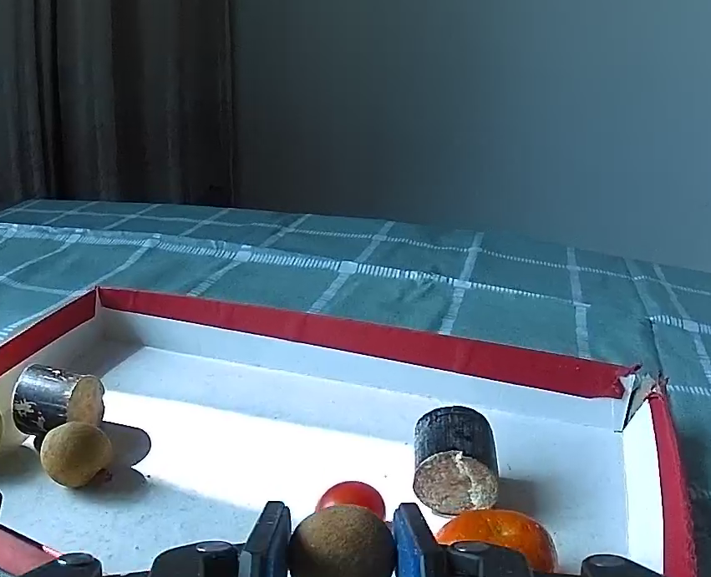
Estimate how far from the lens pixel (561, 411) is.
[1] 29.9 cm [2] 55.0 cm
[1] 29.9 cm
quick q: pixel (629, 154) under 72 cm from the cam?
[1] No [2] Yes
[1] No
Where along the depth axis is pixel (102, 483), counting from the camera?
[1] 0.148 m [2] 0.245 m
[2] 0.245 m
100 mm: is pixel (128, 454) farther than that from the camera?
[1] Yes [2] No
[1] Yes
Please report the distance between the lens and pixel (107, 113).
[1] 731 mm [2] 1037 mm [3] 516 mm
[2] 1037 mm
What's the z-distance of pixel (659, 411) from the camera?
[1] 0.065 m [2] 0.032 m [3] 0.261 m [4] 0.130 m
[3] 0.261 m
